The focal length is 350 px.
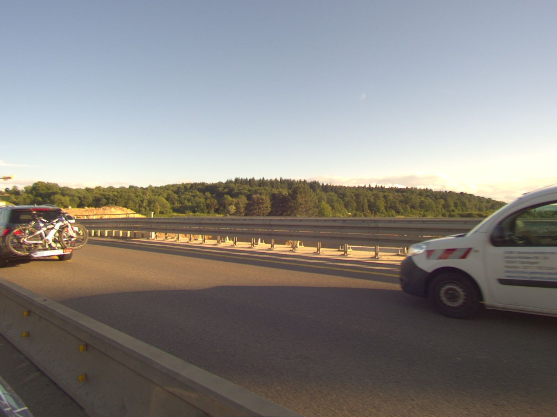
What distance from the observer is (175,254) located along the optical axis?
12294 millimetres

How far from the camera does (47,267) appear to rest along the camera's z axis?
9471 mm

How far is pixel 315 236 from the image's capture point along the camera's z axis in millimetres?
11082

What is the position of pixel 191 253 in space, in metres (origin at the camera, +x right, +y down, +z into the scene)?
(-3.15, 1.59, 12.51)

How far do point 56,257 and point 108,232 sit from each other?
4.92 feet

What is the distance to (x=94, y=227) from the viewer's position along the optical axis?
8504 mm

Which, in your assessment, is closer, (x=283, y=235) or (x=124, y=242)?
(x=283, y=235)

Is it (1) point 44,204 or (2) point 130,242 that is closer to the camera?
(1) point 44,204

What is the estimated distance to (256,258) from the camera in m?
11.0

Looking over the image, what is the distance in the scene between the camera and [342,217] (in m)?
11.9

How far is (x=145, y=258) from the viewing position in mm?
11242

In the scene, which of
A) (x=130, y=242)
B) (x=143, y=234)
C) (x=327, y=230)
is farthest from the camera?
(x=143, y=234)

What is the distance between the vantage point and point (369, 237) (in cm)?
996

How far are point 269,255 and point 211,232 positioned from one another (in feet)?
12.6

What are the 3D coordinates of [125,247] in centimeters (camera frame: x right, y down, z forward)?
(-659, 165, 1479)

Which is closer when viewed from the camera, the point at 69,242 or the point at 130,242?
the point at 69,242

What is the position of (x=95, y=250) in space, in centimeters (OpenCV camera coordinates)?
(-457, 103, 853)

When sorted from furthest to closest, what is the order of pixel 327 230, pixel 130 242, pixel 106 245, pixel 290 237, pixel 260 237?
1. pixel 130 242
2. pixel 260 237
3. pixel 290 237
4. pixel 327 230
5. pixel 106 245

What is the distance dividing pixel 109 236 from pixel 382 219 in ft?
24.3

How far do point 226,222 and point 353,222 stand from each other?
5409 millimetres

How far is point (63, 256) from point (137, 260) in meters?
3.01

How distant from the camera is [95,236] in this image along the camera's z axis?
8.60 meters

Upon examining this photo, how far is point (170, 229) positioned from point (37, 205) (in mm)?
7981
